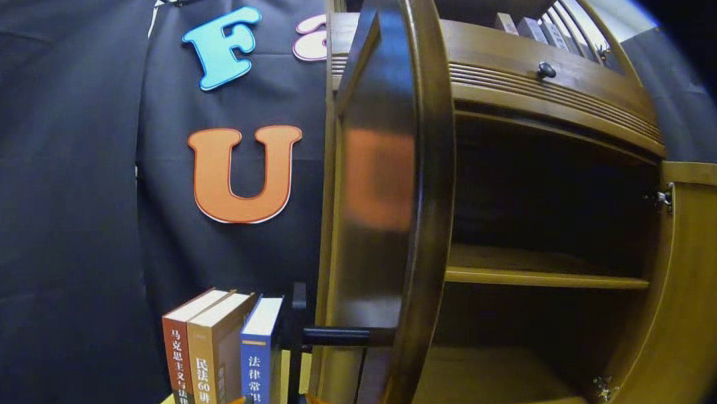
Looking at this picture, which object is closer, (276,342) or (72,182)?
(276,342)

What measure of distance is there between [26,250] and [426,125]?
0.689m

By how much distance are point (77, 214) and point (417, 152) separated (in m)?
0.695

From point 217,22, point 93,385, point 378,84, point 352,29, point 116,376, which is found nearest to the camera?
point 378,84

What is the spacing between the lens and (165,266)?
0.727 m

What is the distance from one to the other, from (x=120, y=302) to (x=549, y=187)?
1078 mm

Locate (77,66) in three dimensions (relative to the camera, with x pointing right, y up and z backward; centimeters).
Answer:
(-56.9, 39.4, -44.0)

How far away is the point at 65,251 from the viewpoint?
0.440m

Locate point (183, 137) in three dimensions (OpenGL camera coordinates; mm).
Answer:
(-437, 209, -725)

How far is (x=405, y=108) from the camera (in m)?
0.131

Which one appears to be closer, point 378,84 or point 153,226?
point 378,84

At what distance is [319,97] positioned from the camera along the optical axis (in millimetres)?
774

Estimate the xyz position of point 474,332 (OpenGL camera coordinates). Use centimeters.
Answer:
(30.1, -33.8, -68.6)

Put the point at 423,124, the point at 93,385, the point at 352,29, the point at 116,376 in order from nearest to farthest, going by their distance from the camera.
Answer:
1. the point at 423,124
2. the point at 352,29
3. the point at 93,385
4. the point at 116,376

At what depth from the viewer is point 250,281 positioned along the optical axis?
771 mm

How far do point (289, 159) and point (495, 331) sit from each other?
69.9cm

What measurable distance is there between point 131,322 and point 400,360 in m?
0.789

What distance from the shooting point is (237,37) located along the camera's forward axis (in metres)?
0.748

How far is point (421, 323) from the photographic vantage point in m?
0.121

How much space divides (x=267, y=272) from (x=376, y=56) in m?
0.716

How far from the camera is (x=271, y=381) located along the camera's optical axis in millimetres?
340

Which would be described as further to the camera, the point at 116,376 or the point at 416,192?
the point at 116,376

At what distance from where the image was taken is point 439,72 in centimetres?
12.0
